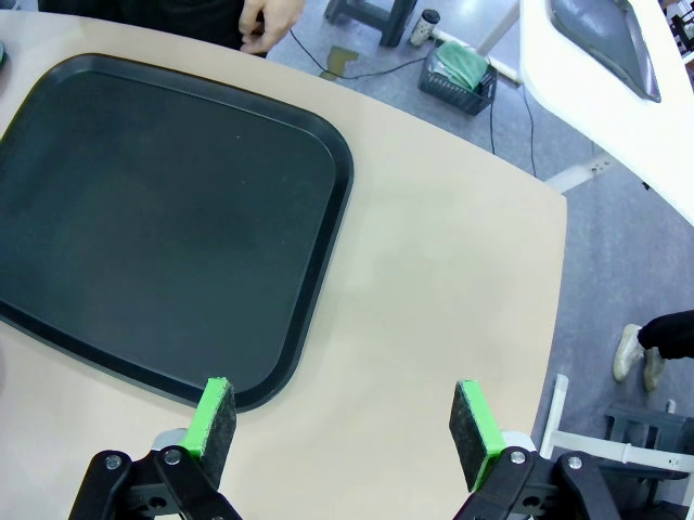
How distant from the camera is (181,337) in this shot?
0.931 feet

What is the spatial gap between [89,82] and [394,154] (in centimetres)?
31.9

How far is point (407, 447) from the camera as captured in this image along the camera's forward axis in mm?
316

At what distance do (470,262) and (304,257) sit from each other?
158 mm

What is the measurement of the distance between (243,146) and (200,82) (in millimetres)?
80

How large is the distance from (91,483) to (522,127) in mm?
1831

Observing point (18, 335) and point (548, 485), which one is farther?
point (18, 335)

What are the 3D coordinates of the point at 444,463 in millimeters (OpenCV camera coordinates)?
(88, 177, 322)

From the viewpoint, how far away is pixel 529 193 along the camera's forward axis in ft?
1.312

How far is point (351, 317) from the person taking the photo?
325 millimetres

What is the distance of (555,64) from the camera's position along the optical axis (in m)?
0.467

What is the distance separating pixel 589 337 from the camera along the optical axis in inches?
55.82

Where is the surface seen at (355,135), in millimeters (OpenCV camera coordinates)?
(7, -127, 356)

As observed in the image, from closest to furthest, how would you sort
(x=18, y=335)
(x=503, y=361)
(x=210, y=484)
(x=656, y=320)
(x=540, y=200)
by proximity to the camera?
(x=210, y=484) → (x=18, y=335) → (x=503, y=361) → (x=540, y=200) → (x=656, y=320)

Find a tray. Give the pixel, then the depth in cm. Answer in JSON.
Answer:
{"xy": [164, 217], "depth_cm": 29.6}

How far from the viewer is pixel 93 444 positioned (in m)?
0.250

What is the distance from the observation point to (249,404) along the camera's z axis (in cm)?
27.8

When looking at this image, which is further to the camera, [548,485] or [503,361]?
[503,361]
